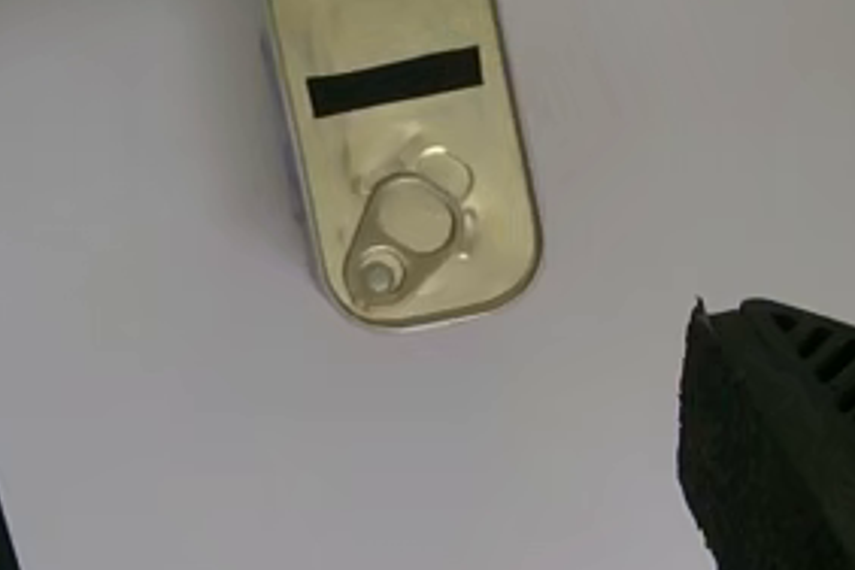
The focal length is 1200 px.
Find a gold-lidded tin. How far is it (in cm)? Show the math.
Pixel: (389, 53)
Endpoints: (292, 138), (512, 94)
Size in the image = sqrt((512 - 292)^2 + (138 - 94)^2) = 224 px
True size ≈ 5.5 cm
Distance = focal length * true size / size in the image = 1200 * 5.5 / 224 = 29.5 cm
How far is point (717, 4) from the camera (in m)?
0.349
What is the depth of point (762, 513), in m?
0.096
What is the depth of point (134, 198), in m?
0.323
